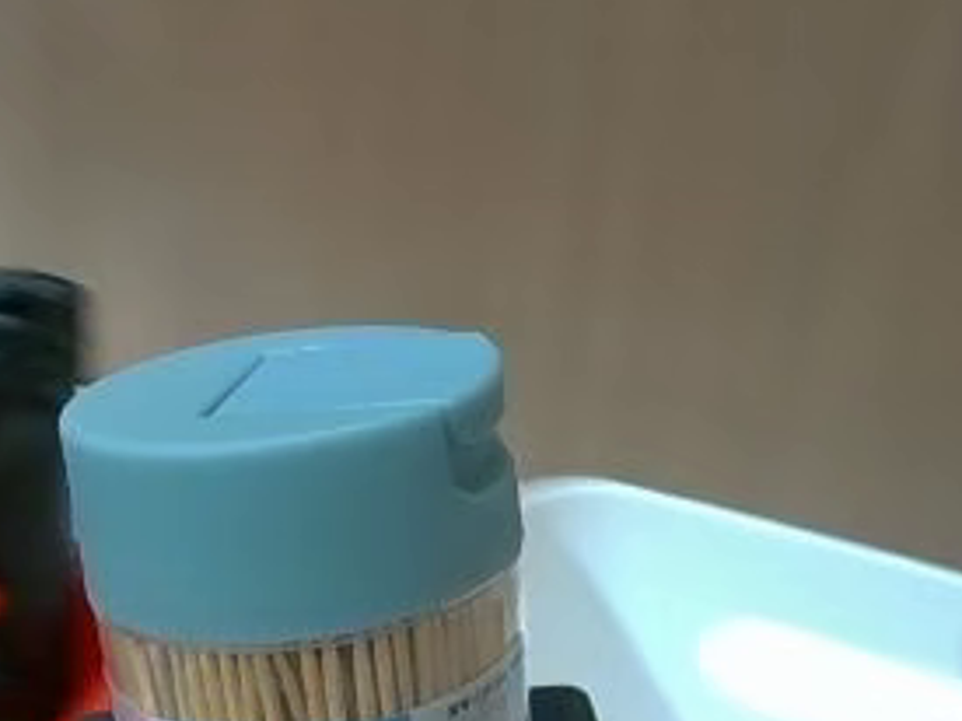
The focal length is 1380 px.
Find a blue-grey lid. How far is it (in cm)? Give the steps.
Pixel: (295, 484)
Edges: (74, 513), (508, 459)
Size in pixels = sqrt((508 - 74)**2 + (513 - 459)**2) = 437 px
Physical size ~ 4.2 cm
Depth = focal length * physical size / size in pixels = 1380 * 4.2 / 437 = 13.3 cm
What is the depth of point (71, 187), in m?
0.55
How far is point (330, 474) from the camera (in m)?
0.12
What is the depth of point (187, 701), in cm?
12.8
